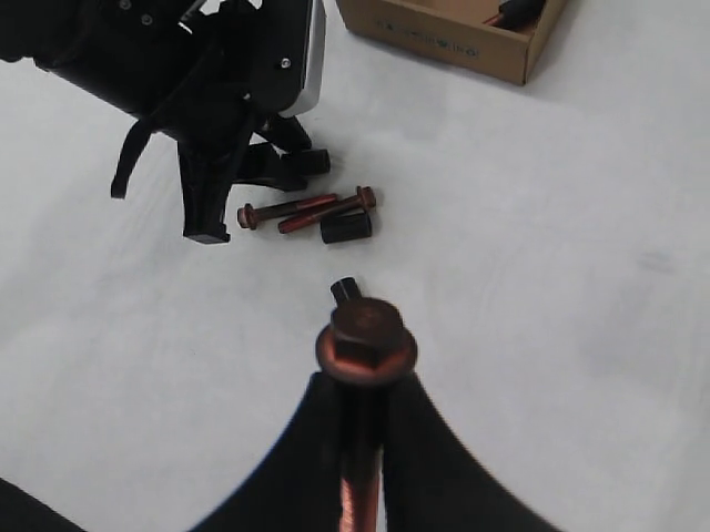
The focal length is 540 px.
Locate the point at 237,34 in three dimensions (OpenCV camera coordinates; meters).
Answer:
(-0.064, -0.106, 0.279)

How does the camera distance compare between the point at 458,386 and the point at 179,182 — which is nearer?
the point at 458,386

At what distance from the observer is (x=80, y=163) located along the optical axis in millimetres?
446

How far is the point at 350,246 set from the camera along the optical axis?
1.247 ft

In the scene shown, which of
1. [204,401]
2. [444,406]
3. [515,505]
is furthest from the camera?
[204,401]

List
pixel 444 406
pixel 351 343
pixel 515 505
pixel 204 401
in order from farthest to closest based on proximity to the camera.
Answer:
1. pixel 204 401
2. pixel 444 406
3. pixel 351 343
4. pixel 515 505

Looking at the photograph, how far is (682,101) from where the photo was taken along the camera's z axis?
35.6 cm

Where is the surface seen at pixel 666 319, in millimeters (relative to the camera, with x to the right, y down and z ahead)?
(178, 45, 326)

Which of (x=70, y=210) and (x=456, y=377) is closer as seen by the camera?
(x=456, y=377)

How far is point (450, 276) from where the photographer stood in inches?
14.16

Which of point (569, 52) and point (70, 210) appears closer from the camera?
point (569, 52)

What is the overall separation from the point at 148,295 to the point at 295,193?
0.431 ft

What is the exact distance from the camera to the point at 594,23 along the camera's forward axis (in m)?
0.383

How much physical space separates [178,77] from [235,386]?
0.205 meters

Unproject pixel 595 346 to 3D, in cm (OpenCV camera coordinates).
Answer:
(13.9, 6.1, 33.0)

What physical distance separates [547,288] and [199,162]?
8.76 inches

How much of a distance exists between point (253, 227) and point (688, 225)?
0.283 meters

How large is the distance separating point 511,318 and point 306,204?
6.24 inches

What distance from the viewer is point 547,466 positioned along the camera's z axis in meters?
0.319

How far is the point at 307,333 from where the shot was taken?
37.0 centimetres

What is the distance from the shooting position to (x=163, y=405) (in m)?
0.379

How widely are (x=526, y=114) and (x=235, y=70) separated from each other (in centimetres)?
20.1

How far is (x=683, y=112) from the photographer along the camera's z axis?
1.163ft
